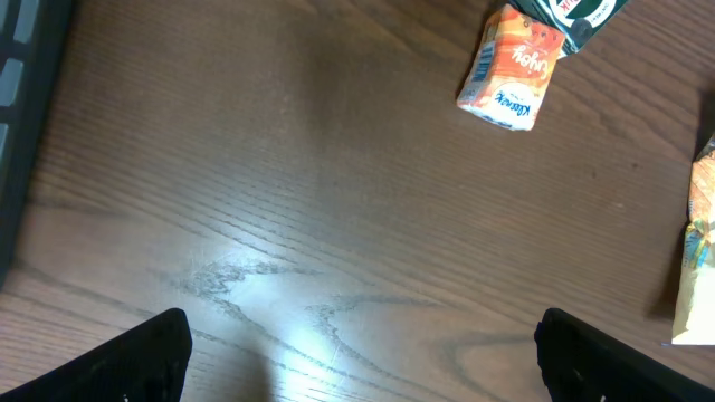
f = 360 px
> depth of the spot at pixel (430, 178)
roughly 28.6 centimetres
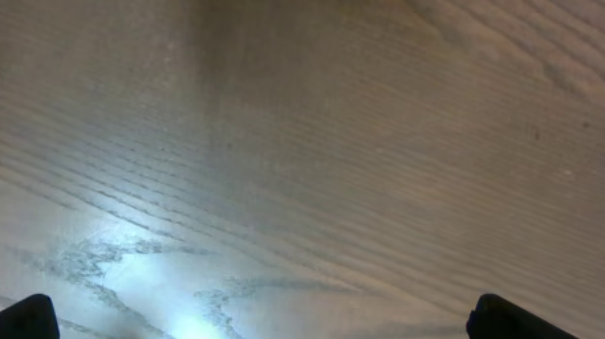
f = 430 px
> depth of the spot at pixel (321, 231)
roughly 29.8 centimetres
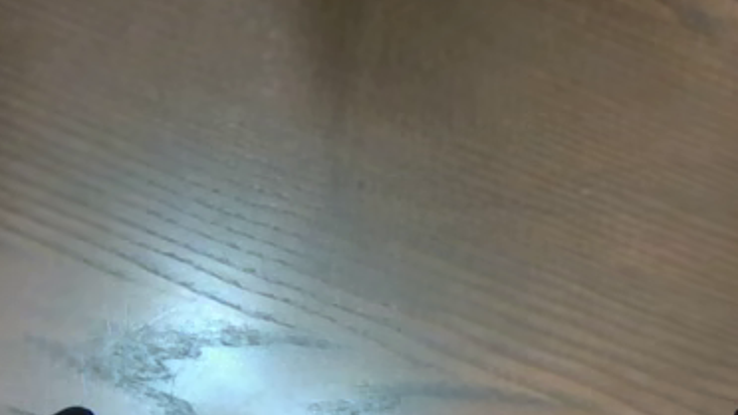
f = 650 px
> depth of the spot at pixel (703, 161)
roughly 28.8 centimetres
